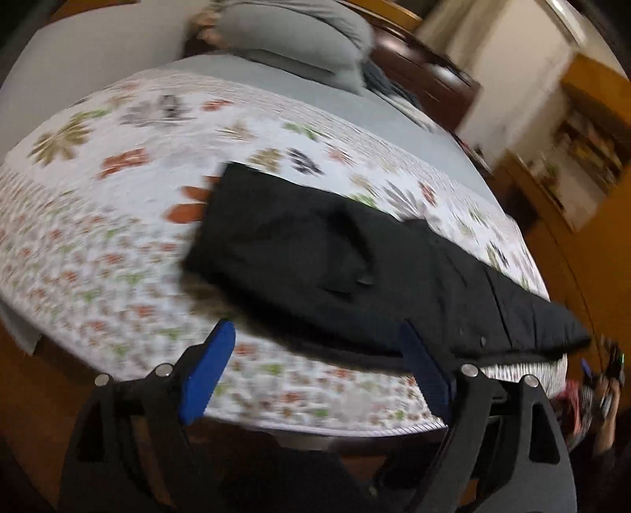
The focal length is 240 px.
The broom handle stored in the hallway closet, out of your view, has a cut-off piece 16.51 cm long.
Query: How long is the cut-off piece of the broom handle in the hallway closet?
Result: 16.51 cm
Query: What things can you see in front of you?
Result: I can see a bed with a floral cover, a black garment, grey pillows, a wooden headboard and my gripper's two fingers.
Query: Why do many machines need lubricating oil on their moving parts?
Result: Oil reduces friction between moving parts, so they wear less and stay cooler.
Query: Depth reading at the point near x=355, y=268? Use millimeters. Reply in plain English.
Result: Roughly 259 mm.
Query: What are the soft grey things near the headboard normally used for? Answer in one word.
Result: Sleeping
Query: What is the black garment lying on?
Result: The black garment is lying on the floral cover spread over the bed.
